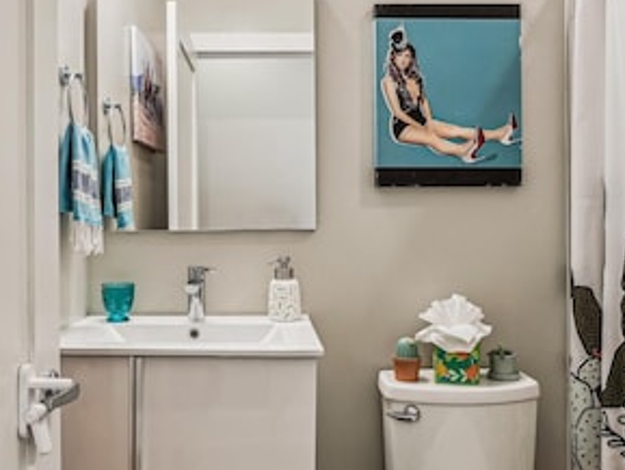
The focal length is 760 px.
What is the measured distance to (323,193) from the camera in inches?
85.8

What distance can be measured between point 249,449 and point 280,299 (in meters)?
0.49

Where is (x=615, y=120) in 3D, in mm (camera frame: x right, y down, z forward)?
(738, -280, 1913)

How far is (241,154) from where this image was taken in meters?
2.15

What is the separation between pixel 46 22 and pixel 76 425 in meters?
1.00

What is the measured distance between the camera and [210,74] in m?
2.14

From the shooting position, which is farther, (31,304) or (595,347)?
(595,347)

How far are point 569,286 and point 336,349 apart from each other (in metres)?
0.67

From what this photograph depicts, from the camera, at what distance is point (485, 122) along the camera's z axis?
7.15 ft

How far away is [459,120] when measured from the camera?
218 cm

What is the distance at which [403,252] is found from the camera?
7.17ft

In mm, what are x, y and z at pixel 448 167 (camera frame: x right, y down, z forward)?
(381, -188, 2177)

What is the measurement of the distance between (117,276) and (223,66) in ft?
2.18

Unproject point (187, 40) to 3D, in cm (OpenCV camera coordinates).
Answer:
(-35, -55, 213)

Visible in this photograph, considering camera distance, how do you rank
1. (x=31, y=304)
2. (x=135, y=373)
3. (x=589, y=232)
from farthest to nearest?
1. (x=589, y=232)
2. (x=135, y=373)
3. (x=31, y=304)

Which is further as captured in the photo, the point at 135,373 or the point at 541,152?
the point at 541,152

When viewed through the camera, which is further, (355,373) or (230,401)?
(355,373)

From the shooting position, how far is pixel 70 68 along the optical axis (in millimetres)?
1951

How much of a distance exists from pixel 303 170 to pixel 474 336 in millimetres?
648

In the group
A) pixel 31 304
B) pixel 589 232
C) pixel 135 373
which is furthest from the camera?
pixel 589 232

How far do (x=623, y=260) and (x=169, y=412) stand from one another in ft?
3.66

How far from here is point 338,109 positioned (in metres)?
2.18

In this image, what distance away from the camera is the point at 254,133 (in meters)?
2.14
